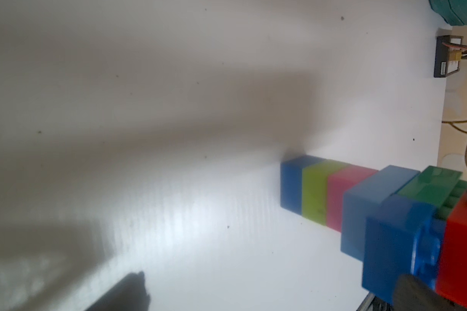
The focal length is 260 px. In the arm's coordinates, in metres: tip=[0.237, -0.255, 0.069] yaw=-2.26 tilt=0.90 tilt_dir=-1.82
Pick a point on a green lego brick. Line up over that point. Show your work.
Green lego brick: at (316, 172)
Where the gripper would land: (191, 237)
Error right in the picture ≈ 0.069 m
Error up in the picture ≈ 0.025 m
Picture right, in the arm's axes = (cos(yaw), sin(yaw)) = (cos(-2.26), sin(-2.26)) = (-0.636, -0.772)
Picture up, in the arm's axes = (-sin(yaw), cos(yaw)) = (0.772, -0.636)
Move = error right × picture right + error up × picture up = 0.069 × (-0.636, -0.772) + 0.025 × (0.772, -0.636) = (-0.025, -0.069) m
New position = tip + move = (0.237, -0.255) + (-0.025, -0.069) = (0.212, -0.324) m
Length of the move = √((-0.025)² + (-0.069)²) = 0.073 m
Lined up already (within 0.02 m)? 0.073 ≥ 0.02, so no
